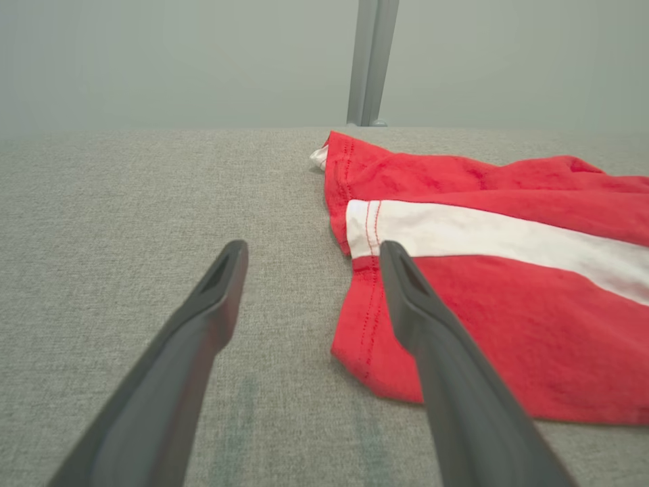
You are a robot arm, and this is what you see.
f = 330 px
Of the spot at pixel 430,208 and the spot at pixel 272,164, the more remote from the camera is the spot at pixel 272,164.
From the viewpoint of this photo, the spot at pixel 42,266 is 18.2 centimetres away.
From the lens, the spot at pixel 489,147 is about 33.8 centimetres away.
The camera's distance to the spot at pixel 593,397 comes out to 13.8 centimetres.
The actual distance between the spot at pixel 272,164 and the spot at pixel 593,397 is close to 24.7 centimetres.
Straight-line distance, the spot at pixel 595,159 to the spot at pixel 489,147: 10.1 centimetres.
